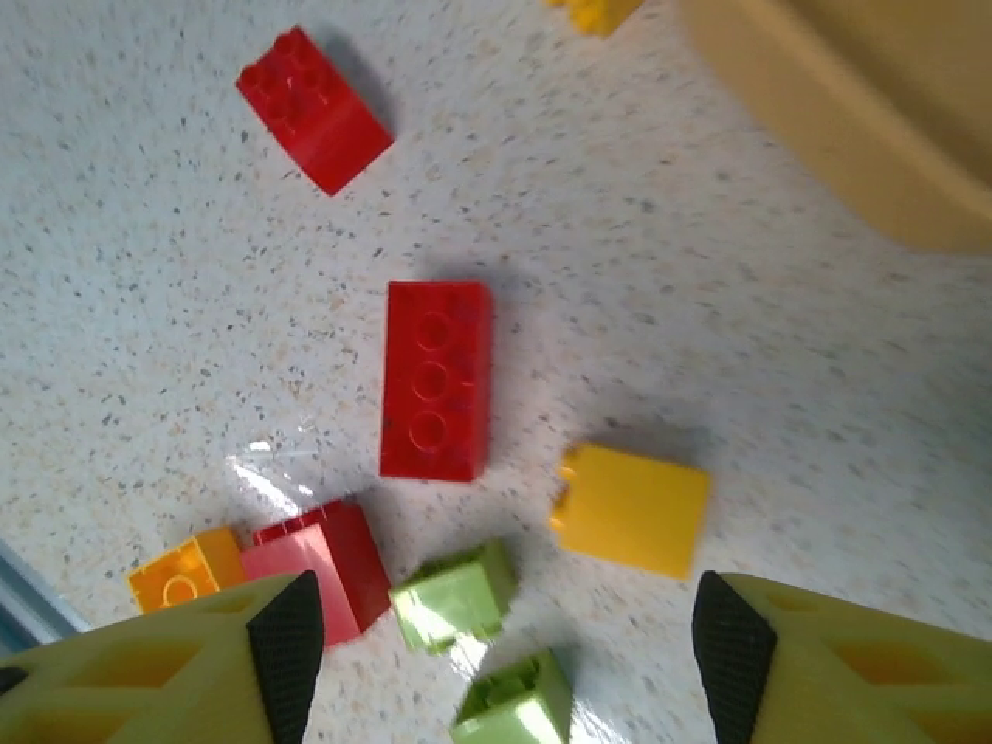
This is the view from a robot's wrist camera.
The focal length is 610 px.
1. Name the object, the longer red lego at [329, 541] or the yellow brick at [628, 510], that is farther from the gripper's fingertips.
longer red lego
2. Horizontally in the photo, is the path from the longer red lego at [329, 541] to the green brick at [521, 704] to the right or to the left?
right
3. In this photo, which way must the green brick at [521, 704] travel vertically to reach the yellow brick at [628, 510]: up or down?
up
